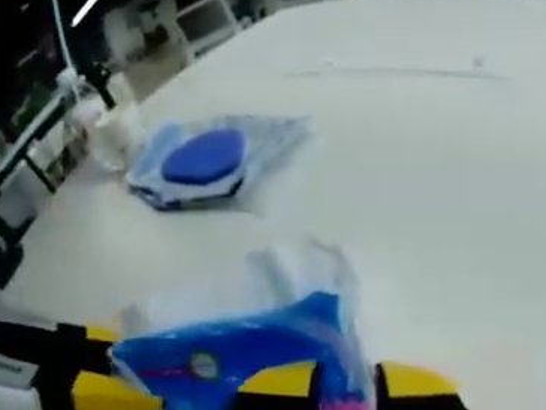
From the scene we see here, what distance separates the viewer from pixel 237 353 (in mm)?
130

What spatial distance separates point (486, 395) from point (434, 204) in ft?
0.399

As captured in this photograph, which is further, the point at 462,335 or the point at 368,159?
the point at 368,159

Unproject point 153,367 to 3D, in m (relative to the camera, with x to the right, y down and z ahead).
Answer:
(-0.064, 0.078, 0.136)

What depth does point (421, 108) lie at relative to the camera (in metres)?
0.259

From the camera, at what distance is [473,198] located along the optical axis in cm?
17.1

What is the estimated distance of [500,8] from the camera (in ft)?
1.404

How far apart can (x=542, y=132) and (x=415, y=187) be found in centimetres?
12.8

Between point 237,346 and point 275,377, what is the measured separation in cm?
4.4

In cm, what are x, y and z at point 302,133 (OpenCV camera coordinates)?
(2.7, -6.8, 29.8)

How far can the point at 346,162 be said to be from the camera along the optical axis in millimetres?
243

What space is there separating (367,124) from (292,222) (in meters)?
0.120

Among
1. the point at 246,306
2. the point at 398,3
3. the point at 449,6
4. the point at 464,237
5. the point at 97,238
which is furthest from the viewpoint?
the point at 398,3

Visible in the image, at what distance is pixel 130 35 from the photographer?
15.738 ft

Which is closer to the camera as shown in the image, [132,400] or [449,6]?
[132,400]

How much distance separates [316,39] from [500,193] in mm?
481

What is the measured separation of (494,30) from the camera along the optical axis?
13.66 inches

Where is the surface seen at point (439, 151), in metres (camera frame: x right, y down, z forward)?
(0.122, -0.042, 0.212)

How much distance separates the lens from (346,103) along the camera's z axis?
31.1 centimetres

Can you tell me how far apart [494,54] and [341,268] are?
13.56 inches

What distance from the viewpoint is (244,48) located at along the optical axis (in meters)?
0.684

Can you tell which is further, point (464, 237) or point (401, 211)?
point (401, 211)

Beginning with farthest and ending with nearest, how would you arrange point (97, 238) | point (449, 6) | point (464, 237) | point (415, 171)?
point (449, 6) → point (97, 238) → point (415, 171) → point (464, 237)
